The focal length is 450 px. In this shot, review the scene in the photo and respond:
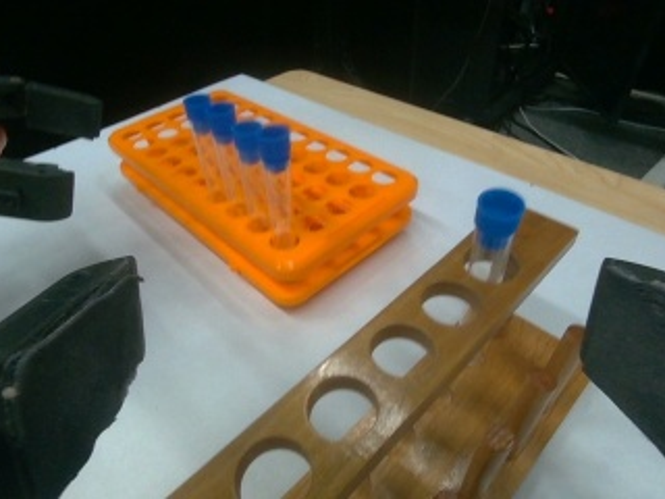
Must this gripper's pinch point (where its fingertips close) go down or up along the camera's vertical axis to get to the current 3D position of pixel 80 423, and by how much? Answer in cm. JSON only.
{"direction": "down", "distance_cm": 2.0}

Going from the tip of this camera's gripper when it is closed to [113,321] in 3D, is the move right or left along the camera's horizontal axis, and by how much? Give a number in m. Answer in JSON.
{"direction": "left", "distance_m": 0.041}

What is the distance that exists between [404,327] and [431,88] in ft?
5.08

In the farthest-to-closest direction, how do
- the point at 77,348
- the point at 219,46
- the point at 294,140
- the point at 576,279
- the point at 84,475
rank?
the point at 219,46 → the point at 294,140 → the point at 576,279 → the point at 84,475 → the point at 77,348

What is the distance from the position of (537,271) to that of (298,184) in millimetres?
179

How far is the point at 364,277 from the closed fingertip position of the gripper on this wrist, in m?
0.20

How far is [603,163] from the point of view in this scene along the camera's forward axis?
155.0 centimetres

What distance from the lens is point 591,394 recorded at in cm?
23.8

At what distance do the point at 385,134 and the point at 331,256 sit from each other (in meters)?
0.23

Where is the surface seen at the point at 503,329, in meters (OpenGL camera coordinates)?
(0.094, -0.044, -0.251)

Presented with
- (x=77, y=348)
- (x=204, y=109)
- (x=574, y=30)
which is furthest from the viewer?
(x=574, y=30)

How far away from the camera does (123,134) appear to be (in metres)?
0.38

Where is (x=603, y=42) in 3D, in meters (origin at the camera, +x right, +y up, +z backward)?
(0.907, 0.694, -1.539)

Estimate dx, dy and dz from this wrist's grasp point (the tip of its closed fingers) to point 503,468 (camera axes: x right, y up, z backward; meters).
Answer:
(0.069, -0.088, -0.084)

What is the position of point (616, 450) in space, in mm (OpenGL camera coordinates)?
(133, -94, -216)

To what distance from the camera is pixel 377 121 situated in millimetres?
517

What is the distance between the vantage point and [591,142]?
65.06 inches

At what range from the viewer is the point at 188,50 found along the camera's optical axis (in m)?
1.19

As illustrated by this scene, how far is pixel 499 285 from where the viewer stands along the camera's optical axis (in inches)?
7.14

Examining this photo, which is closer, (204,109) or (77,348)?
(77,348)

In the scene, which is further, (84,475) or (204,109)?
(204,109)

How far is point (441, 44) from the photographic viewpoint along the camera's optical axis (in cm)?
146.3

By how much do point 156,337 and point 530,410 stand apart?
21.0cm

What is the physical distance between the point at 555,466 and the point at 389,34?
1555 millimetres

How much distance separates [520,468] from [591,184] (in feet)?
1.00

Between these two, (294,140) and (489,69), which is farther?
(489,69)

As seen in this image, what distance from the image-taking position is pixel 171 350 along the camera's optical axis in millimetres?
267
